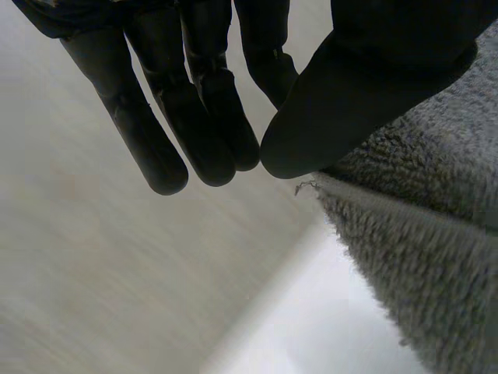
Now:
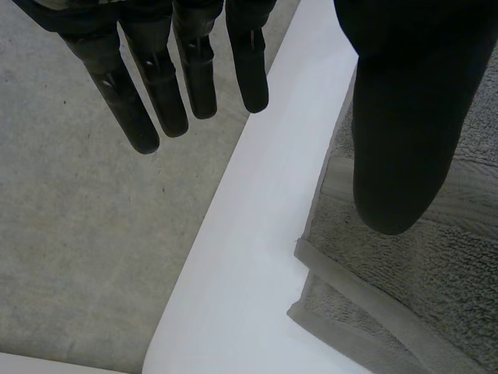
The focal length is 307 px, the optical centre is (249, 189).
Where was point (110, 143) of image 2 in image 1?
[192, 222]
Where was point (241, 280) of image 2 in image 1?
out of view
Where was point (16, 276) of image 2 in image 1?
[57, 336]
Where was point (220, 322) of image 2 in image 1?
out of view
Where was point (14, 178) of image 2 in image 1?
[94, 234]
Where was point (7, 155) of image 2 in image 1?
[96, 211]
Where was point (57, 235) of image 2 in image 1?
[110, 303]
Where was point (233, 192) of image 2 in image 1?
[305, 312]
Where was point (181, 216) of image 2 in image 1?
[238, 316]
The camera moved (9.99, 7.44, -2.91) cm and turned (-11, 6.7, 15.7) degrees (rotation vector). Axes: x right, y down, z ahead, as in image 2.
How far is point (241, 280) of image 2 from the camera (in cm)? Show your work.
Same point in image 1: out of view, so can't triangulate
Estimated depth ≈ 40.2 cm
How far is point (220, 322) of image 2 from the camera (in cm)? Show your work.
Same point in image 1: out of view, so can't triangulate
Estimated depth ≈ 40.0 cm
